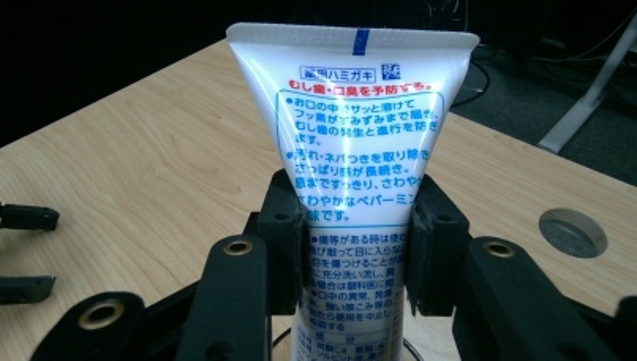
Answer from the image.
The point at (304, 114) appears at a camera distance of 8.3 cm.
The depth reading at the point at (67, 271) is 29.8 cm.
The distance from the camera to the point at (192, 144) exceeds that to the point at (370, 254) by 31.4 cm.
